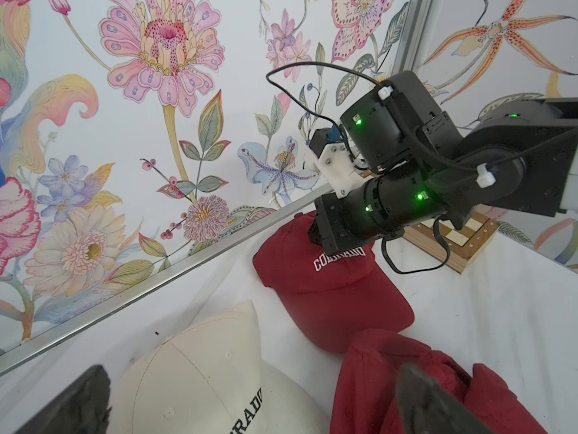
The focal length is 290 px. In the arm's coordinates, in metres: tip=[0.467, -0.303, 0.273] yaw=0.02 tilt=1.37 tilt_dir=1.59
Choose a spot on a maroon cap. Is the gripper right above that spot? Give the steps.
Maroon cap: pixel (340, 298)
Going straight down, the gripper lands: below the picture
Offset right in the picture ≈ 0.113 m
Offset up in the picture ≈ 0.197 m
Picture right, in the arm's axes = (cos(yaw), sin(yaw)) = (cos(0.02), sin(0.02)) = (1.000, 0.020)
Picture up, in the arm's axes = (-sin(yaw), cos(yaw)) = (-0.020, 1.000)
Move = offset right * picture right + offset up * picture up = 0.113 * (1.000, 0.020) + 0.197 * (-0.020, 1.000) = (0.109, 0.199) m
Target = tip + move = (0.467, -0.303) + (0.109, 0.199) = (0.576, -0.104) m
Length of the move = sqrt(0.109^2 + 0.199^2) = 0.227 m
Lined up (within 0.02 m)? 0.227 >= 0.02, so no
